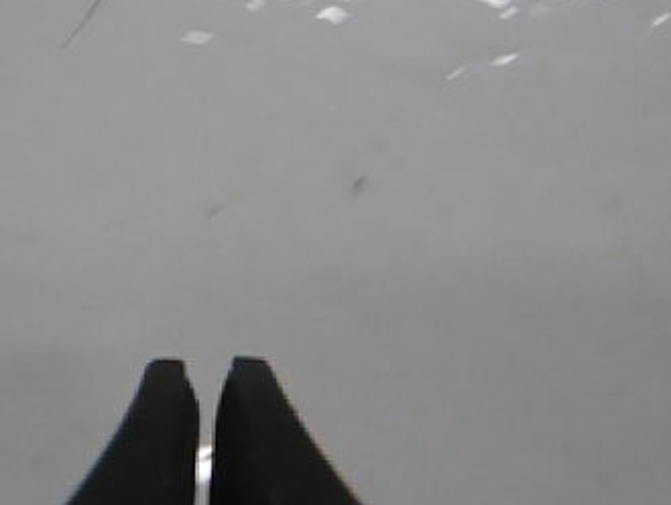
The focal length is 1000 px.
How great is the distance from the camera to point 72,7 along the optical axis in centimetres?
19.2

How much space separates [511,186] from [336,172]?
35 mm

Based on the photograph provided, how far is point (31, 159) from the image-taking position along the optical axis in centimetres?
18.3

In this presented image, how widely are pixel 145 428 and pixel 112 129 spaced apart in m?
0.103

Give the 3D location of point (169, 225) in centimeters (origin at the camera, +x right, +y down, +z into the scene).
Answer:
(-3.1, -0.5, 18.5)

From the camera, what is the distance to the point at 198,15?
19.6 cm

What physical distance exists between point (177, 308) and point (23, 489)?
40 mm

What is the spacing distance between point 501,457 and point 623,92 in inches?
3.04

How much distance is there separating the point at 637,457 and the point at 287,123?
88 millimetres

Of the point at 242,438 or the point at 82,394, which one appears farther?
the point at 82,394

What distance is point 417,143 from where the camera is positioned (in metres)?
0.199

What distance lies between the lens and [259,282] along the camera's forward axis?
186mm

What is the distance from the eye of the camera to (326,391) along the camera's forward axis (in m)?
0.184

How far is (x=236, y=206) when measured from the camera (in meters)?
0.188

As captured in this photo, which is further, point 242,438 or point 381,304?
point 381,304

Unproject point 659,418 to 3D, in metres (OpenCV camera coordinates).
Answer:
(0.059, 0.030, 0.200)

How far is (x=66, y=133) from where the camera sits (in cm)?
18.5

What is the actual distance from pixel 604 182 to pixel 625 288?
2.1 centimetres

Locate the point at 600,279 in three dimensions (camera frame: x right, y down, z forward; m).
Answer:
(0.050, 0.005, 0.202)

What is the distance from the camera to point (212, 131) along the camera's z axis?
190 millimetres

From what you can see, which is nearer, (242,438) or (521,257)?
(242,438)
